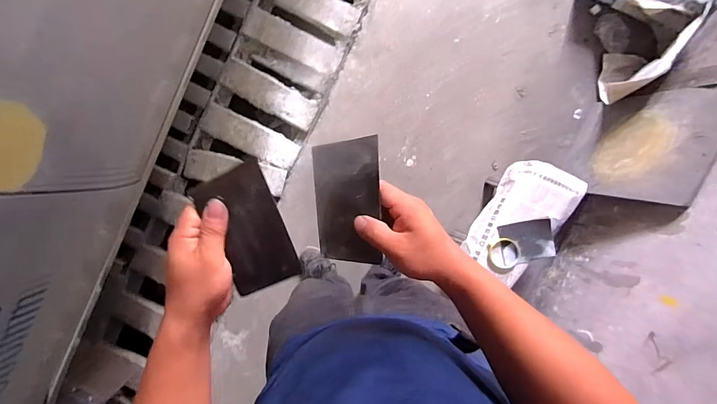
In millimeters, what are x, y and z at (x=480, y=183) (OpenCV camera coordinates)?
(425, -64, 1309)

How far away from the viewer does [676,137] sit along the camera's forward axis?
0.95m

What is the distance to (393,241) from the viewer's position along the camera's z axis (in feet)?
1.18

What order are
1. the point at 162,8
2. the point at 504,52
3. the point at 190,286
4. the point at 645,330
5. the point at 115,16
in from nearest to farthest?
the point at 190,286 < the point at 115,16 < the point at 162,8 < the point at 645,330 < the point at 504,52

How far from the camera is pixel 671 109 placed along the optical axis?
38.92 inches

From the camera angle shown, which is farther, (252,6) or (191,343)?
(252,6)

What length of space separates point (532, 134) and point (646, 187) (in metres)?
0.41

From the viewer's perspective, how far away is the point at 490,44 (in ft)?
4.29

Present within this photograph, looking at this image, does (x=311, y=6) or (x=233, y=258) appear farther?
(x=311, y=6)

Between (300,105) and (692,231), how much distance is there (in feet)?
3.87

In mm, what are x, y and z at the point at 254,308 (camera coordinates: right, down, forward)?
(-379, 385, 1327)

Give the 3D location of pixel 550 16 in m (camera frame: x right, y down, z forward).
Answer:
(0.654, -0.634, 1.285)

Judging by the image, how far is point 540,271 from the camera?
1349 millimetres

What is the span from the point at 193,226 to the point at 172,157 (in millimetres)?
1165

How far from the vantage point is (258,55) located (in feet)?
4.50

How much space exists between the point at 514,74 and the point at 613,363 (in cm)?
92.6

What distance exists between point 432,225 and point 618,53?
127.8 cm

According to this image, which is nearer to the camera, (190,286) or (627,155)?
(190,286)

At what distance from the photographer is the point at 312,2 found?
4.425ft

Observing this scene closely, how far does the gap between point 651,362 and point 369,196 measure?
771mm

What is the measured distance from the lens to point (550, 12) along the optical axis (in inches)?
50.54

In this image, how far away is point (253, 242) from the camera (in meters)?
0.38

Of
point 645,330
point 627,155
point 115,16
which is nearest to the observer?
point 115,16
